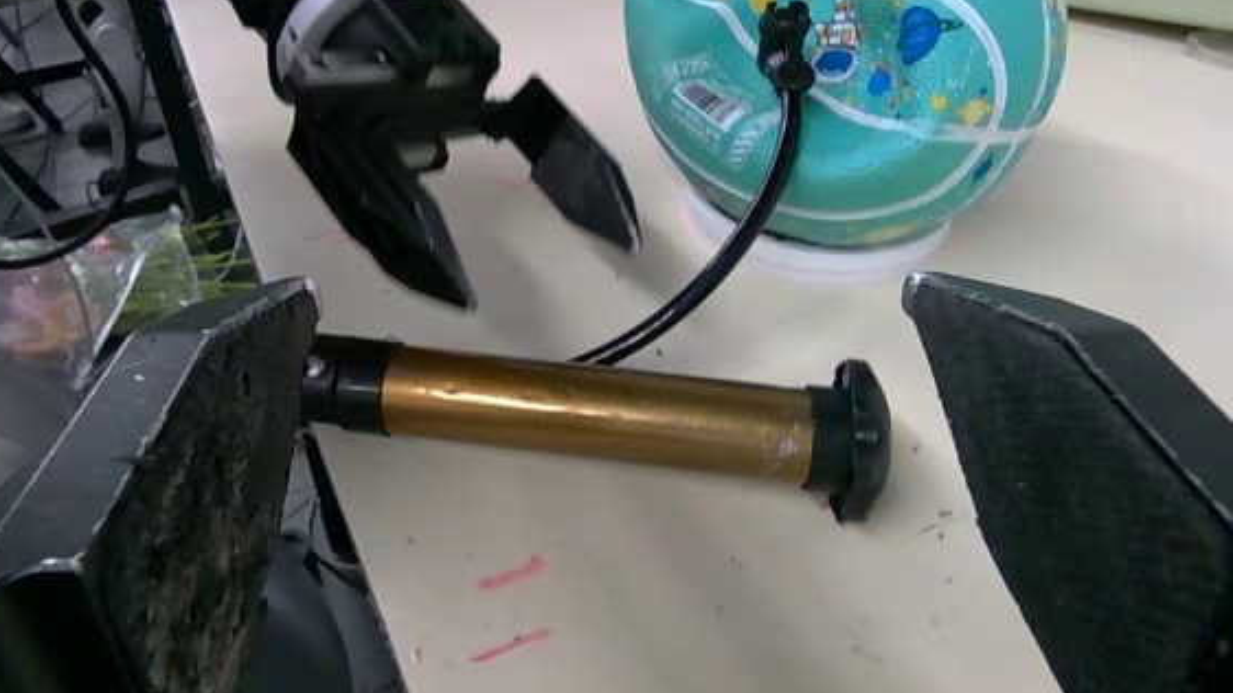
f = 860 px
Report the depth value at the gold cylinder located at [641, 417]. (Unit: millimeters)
253 mm or so.
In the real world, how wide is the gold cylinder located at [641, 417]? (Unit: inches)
The gold cylinder located at [641, 417]: about 1.0 in.
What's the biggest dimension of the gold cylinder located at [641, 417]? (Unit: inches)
5.0 in end to end.
